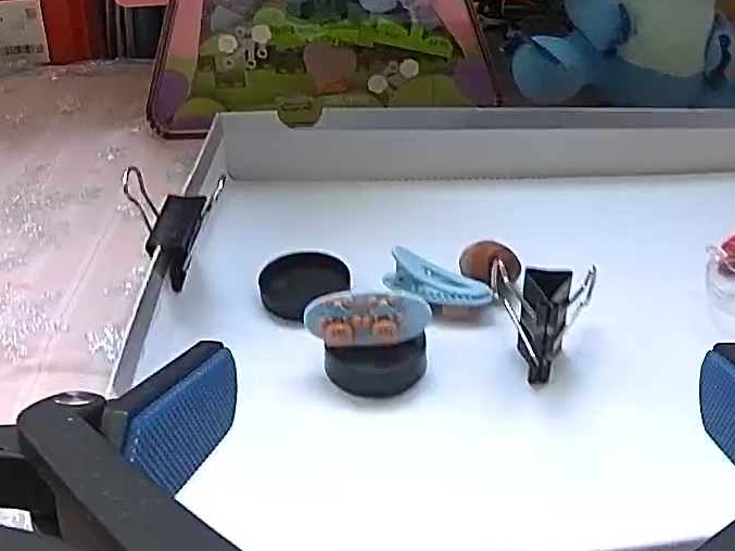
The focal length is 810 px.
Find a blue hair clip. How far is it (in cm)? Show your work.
Location: (439, 287)
Opposite edges: (395, 267), (480, 305)
Size in the image = sqrt((480 - 395)^2 + (305 - 267)^2) = 93 px
Physical size ≈ 3.3 cm
Distance = focal length * physical size / size in the image = 810 * 3.3 / 93 = 28.7 cm
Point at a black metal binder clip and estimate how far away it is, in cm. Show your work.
Location: (547, 303)
Opposite edges: (540, 384), (544, 269)
Size in the image = sqrt((544 - 540)^2 + (384 - 269)^2) = 115 px
Physical size ≈ 3.8 cm
Distance = focal length * physical size / size in the image = 810 * 3.8 / 115 = 26.8 cm
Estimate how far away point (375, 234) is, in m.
0.329
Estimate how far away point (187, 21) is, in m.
0.382
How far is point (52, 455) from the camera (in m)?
0.077
